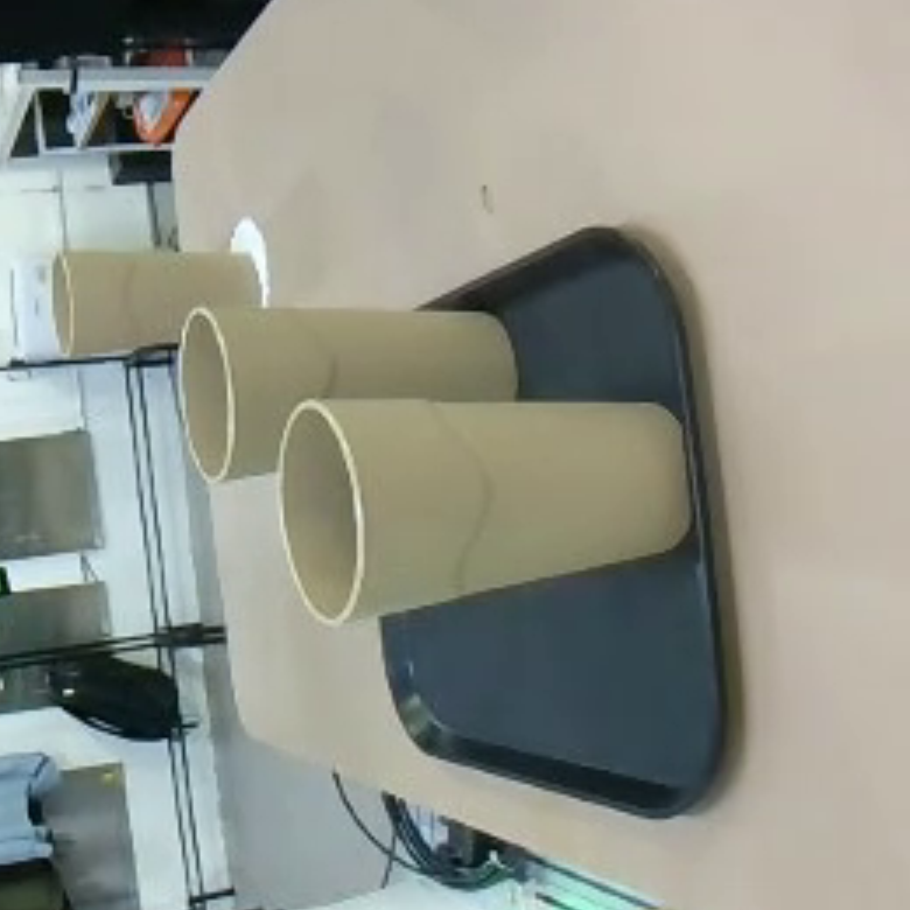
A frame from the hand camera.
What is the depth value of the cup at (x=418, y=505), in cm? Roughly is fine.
From where the picture was taken, the cup at (x=418, y=505) is about 45 centimeters away.

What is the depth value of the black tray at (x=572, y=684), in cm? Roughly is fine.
From where the picture was taken, the black tray at (x=572, y=684) is about 62 centimeters away.

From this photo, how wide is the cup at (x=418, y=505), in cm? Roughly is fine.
The cup at (x=418, y=505) is approximately 7 centimeters in width.

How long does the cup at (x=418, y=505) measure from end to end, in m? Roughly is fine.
Lengthwise, the cup at (x=418, y=505) comes in at around 0.17 meters.

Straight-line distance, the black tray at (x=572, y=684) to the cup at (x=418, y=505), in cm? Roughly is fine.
The estimated distance from the cup at (x=418, y=505) to the black tray at (x=572, y=684) is 21 centimeters.

